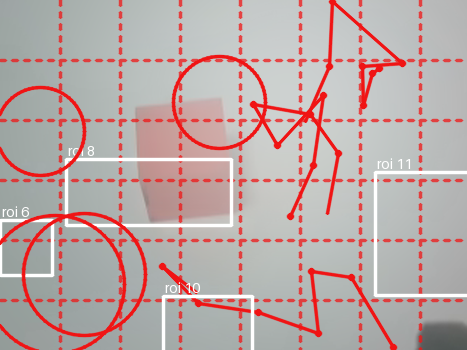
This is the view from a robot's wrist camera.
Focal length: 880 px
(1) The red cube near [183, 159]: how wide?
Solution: 39 mm
